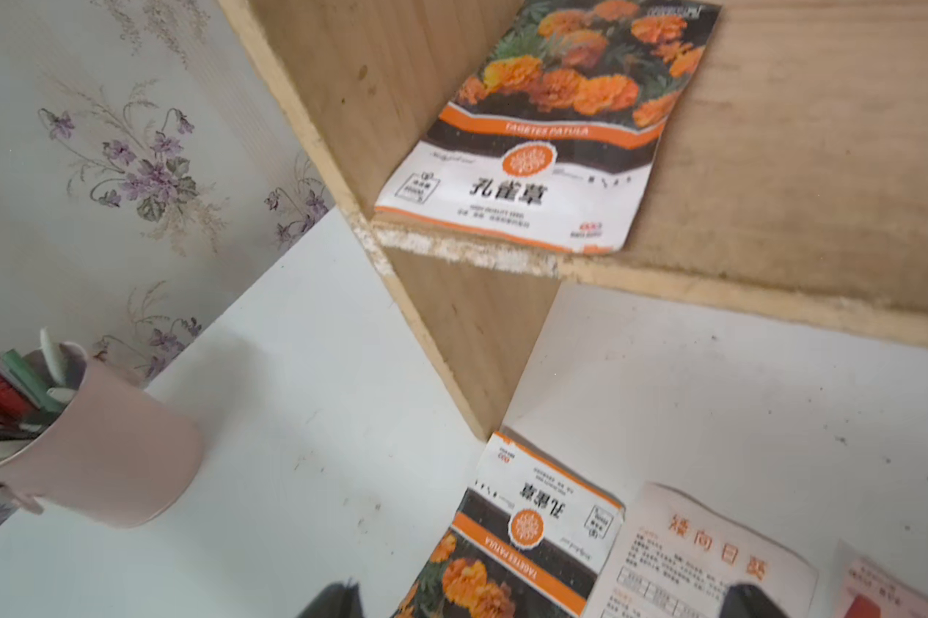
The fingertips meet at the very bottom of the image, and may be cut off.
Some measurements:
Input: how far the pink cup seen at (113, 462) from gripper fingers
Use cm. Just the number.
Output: 39.7
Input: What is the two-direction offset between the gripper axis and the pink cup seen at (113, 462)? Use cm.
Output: 30.2 to the left, 14.9 down
